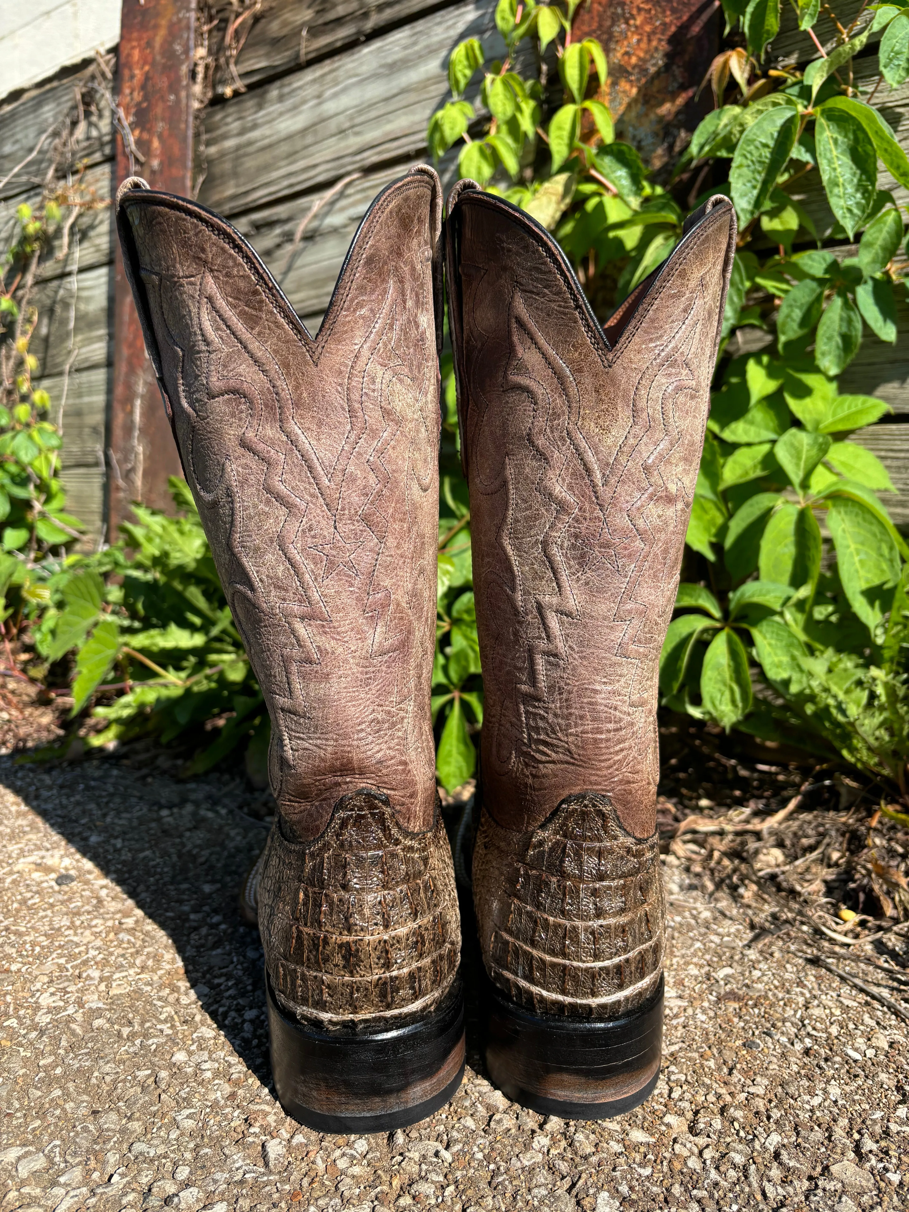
Question: Which is at less depth: the green vine leaf at <761, 160> or the boot heel at <367, 1069>?
Answer: boot heel

Question: the brown leather cowboy boot at <327, 627> vs the broad green leaf at <863, 560>, which is further away
Answer: broad green leaf

Question: how far the green vine leaf at <761, 160> from the brown leather cowboy boot at <327, 627>
I need it in inches. Round it. Leave out the unit.
Answer: 13

Question: Can you estimate how far the boot heel at <367, 1069> is from the broad green leaf at <863, 560>, in inches? Round it. Leave out the unit.
Answer: 14

Question: From end to end, how long is the brown leather cowboy boot at <327, 627>, in inches? Round it. Leave out the unit.
Answer: 13

